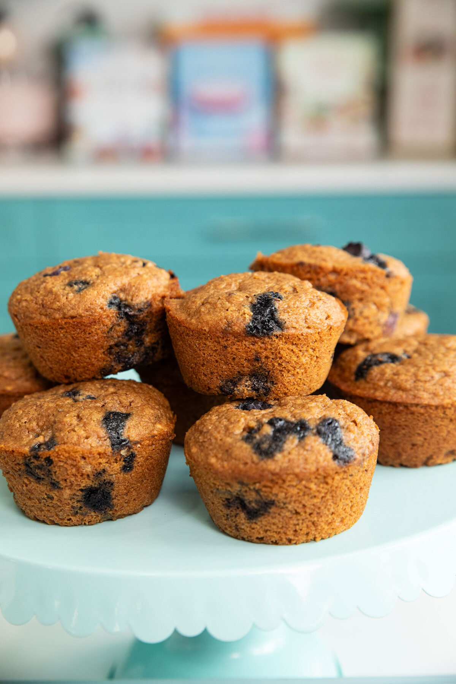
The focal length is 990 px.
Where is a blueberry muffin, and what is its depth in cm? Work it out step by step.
Position in the image: (283, 467)
Edges: (190, 470), (374, 464)
Apparent size = sqrt((374 - 190)^2 + (470 - 464)^2) = 184 px
Physical size ≈ 7.7 cm
Depth = focal length * physical size / apparent size = 990 * 7.7 / 184 = 41.4 cm
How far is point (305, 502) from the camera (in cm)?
40.7
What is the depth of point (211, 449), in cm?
41.5
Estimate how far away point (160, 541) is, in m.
0.40
